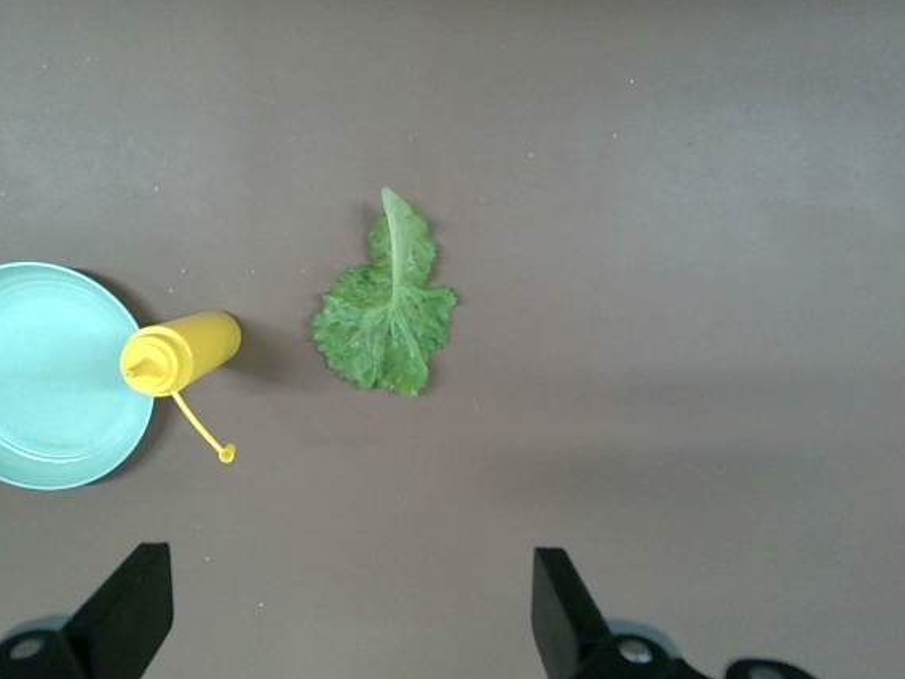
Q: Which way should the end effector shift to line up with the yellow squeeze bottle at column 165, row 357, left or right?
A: left
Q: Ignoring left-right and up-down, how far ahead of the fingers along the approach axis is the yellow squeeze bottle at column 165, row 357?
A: 23.3 centimetres
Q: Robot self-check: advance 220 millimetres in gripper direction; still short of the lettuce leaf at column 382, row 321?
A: yes
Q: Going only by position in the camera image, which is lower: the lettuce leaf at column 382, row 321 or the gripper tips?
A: the gripper tips
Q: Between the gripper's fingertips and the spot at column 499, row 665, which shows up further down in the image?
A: the spot at column 499, row 665
